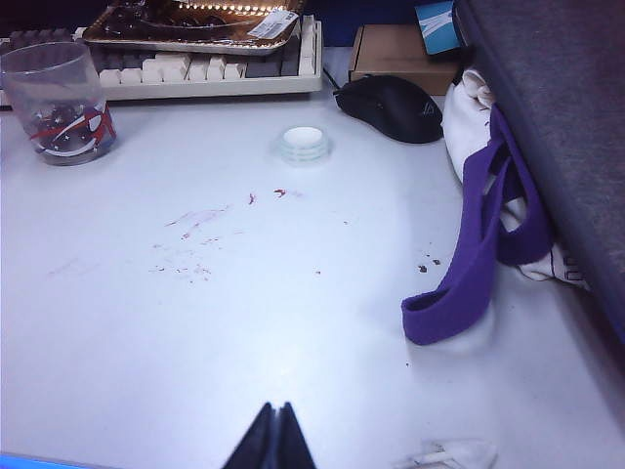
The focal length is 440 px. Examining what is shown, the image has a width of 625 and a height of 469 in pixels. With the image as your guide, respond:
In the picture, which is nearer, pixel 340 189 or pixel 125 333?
pixel 125 333

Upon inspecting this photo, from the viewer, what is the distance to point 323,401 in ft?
0.748

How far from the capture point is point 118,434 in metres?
0.218

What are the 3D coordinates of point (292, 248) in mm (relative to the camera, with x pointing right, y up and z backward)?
(-18, -11, -318)

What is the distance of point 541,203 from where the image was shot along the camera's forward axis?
0.864 ft

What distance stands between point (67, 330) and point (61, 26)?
601 millimetres

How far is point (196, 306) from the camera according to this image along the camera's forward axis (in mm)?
279

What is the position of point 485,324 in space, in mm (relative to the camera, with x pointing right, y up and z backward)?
(98, -54, -261)

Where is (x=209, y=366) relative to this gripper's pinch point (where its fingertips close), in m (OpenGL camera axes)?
(-0.051, -0.037, -0.150)

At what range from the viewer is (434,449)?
20.8 centimetres

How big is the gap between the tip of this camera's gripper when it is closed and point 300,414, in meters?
0.138

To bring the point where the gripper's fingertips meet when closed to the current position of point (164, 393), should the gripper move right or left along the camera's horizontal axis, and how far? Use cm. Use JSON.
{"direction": "left", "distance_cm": 7.2}

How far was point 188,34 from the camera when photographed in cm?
49.1

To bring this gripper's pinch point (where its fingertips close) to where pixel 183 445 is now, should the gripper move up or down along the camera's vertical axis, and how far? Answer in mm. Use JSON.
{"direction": "down", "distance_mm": 64}

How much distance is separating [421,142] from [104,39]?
0.365 meters

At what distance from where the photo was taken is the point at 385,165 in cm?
39.9

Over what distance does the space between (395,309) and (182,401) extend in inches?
5.16

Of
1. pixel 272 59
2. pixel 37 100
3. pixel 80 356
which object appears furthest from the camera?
pixel 272 59

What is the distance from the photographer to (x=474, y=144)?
0.345 m

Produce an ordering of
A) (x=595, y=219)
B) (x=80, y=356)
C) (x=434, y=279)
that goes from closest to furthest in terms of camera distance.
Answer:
(x=595, y=219) → (x=80, y=356) → (x=434, y=279)

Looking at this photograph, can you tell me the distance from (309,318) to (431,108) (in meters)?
0.254

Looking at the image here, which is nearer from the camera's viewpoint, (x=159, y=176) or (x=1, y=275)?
(x=1, y=275)

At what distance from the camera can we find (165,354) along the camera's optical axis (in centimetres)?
25.3

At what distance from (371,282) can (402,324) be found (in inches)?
1.48

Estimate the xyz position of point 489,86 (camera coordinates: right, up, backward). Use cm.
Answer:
(13.0, 11.1, -33.9)

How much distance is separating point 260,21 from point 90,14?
33.1 centimetres

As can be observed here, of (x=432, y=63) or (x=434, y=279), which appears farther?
(x=432, y=63)
